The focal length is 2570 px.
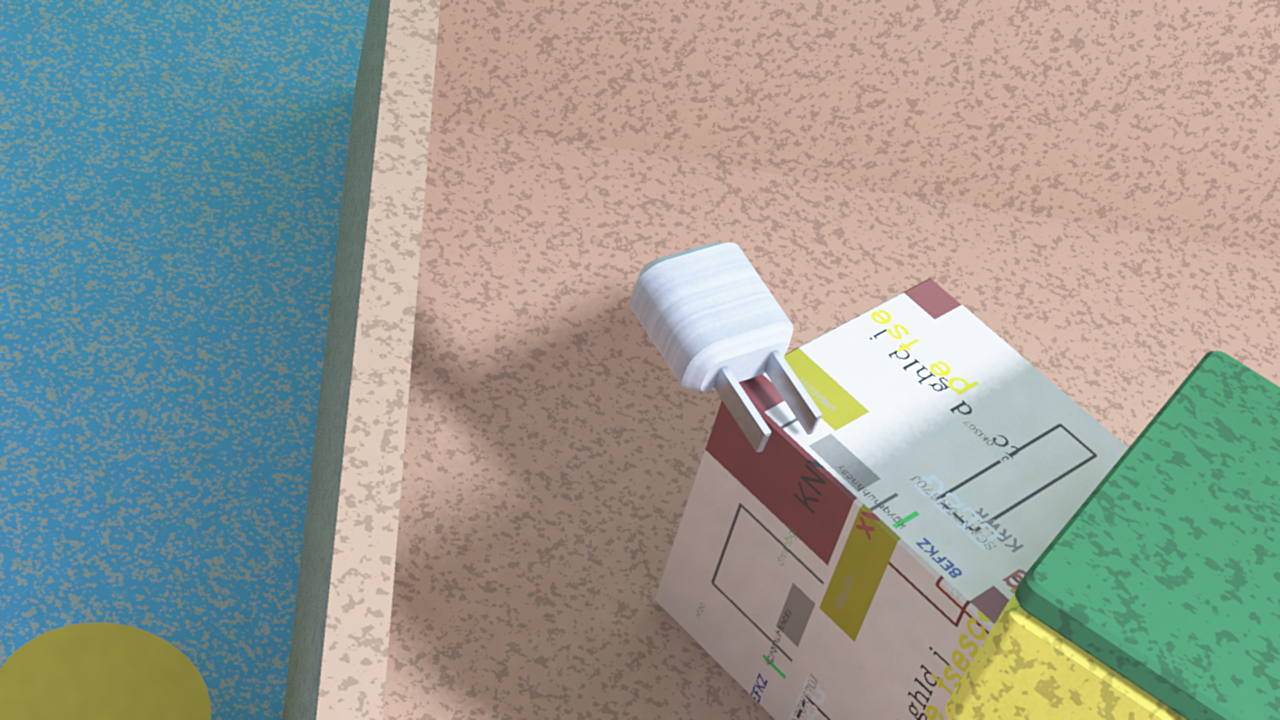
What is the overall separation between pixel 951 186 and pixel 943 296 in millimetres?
143

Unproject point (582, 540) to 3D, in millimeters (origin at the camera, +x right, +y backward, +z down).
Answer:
(-13, -594, 42)

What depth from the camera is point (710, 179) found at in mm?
695

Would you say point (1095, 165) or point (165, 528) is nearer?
point (165, 528)

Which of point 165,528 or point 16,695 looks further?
point 165,528

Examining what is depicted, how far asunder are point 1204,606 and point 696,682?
156 millimetres

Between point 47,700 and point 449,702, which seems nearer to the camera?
point 47,700

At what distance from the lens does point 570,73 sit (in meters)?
0.678

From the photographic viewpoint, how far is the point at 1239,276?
71.4cm

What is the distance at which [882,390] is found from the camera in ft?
1.784

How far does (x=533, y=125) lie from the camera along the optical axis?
69.0 cm

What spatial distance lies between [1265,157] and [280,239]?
0.877 ft

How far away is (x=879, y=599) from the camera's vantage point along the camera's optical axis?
0.525 meters

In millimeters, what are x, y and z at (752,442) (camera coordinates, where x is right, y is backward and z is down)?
(23, -520, 17)

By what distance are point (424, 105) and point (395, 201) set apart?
3.0 cm

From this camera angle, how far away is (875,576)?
0.524 metres

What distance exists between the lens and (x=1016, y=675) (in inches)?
17.24
